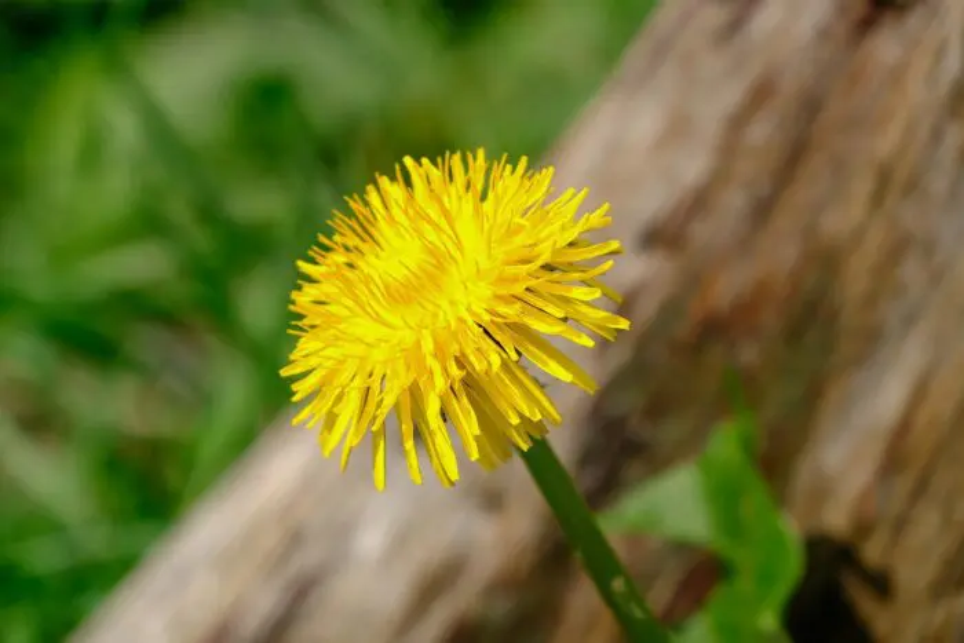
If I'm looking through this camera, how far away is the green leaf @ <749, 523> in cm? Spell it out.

Nineteen centimetres.

